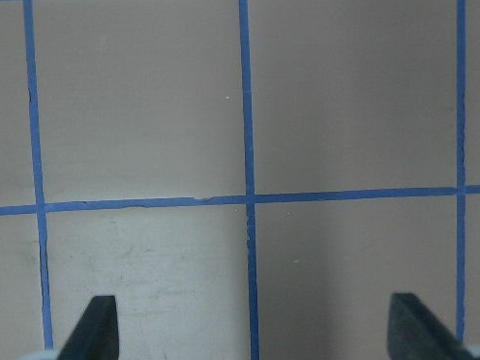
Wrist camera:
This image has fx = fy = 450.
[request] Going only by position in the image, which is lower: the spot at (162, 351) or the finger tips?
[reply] The spot at (162, 351)
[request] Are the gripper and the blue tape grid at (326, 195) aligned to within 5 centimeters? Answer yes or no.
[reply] No
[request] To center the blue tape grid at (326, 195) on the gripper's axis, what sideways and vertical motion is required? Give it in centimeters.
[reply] Right: 10.1 centimeters, down: 3.6 centimeters
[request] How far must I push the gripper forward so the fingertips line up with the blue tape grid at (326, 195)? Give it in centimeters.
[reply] Approx. 35.6 centimeters
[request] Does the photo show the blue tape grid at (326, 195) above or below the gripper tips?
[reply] Above
